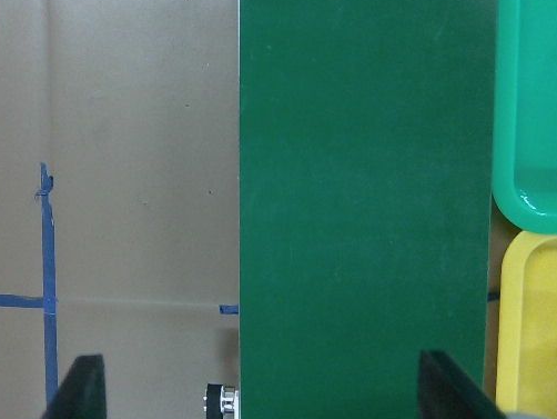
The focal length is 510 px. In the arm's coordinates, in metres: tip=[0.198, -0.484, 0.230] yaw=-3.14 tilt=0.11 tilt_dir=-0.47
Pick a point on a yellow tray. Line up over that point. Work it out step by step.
Yellow tray: pixel (535, 370)
Spot straight below the gripper: (265, 262)
Gap right in the image ≈ 0.195 m
Gap up in the image ≈ -0.093 m
Image right, in the arm's axes = (cos(yaw), sin(yaw)) = (cos(-3.14), sin(-3.14)) = (-1.000, -0.002)
Image up, in the arm's axes = (-sin(yaw), cos(yaw)) = (0.002, -1.000)
Move = gap right · image right + gap up · image up = 0.195 · (-1.000, -0.002) + (-0.093) · (0.002, -1.000) = (-0.195, 0.093) m
New position = tip + move = (0.198, -0.484) + (-0.195, 0.093) = (0.003, -0.391) m
Length of the move = √((-0.195)² + 0.093²) = 0.216 m
Lined up before moving (within 0.02 m)? 0.216 ≥ 0.02, so no
